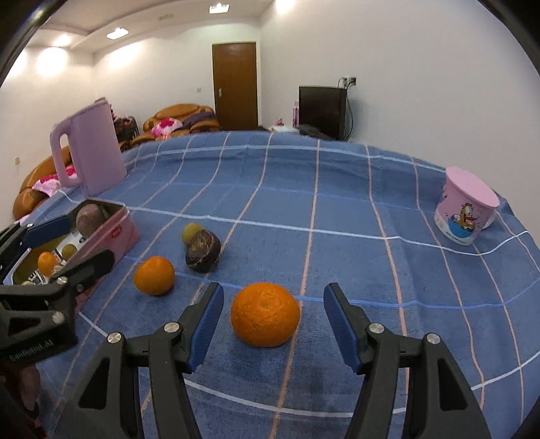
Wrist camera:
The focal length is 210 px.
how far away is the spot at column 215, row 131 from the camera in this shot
The image puts the spot at column 215, row 131 at a depth of 290.7 centimeters.
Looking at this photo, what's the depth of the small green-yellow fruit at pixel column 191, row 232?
Looking through the camera, the small green-yellow fruit at pixel column 191, row 232 is about 20.4 centimeters away.
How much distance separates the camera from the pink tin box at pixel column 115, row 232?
Along the camera's viewing axis, the pink tin box at pixel column 115, row 232 is 18.6 centimeters out.
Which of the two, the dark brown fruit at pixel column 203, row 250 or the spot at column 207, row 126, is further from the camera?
From the camera's viewpoint, the farther of the dark brown fruit at pixel column 203, row 250 and the spot at column 207, row 126 is the spot at column 207, row 126.
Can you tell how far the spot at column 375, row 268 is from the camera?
The distance between the lens and the spot at column 375, row 268 is 18.2 centimeters.
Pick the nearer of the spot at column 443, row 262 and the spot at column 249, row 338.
Of the spot at column 249, row 338 and the spot at column 443, row 262, the one nearer the lens is the spot at column 249, row 338.
